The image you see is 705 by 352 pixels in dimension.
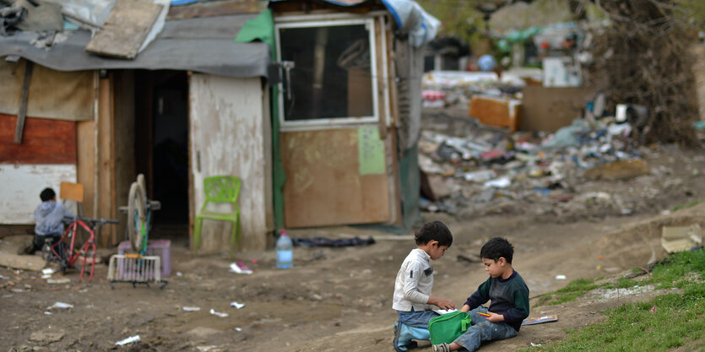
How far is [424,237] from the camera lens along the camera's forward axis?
446 cm

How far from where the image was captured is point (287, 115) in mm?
10016

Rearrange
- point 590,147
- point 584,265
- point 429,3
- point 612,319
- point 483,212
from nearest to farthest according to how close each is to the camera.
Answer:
1. point 612,319
2. point 584,265
3. point 483,212
4. point 590,147
5. point 429,3

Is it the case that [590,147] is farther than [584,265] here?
Yes

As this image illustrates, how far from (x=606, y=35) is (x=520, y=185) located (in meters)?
4.77

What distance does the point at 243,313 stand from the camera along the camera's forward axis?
6.86 m

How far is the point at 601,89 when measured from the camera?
54.2ft

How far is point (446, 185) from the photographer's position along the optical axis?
14039 mm

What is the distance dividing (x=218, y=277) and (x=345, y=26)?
13.2 ft

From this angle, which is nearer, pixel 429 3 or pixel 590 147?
pixel 590 147

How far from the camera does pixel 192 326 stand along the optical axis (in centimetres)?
635

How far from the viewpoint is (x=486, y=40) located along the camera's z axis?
1198 inches

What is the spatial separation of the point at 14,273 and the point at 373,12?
5636mm

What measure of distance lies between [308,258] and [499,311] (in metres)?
4.85

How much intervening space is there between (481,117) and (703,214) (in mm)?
10944

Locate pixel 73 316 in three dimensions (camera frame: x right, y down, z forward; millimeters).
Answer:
(-2550, 1287, 6301)

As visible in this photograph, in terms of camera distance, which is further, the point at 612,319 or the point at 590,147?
the point at 590,147

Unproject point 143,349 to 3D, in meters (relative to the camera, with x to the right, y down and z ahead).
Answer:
(-1.72, 1.43, 5.68)

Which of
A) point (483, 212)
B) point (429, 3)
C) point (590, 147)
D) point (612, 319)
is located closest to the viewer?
point (612, 319)

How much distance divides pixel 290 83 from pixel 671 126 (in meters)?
9.89

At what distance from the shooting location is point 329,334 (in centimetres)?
611

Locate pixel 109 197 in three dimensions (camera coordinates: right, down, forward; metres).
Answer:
(-3.15, 0.28, 8.95)

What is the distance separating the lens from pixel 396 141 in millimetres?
10320
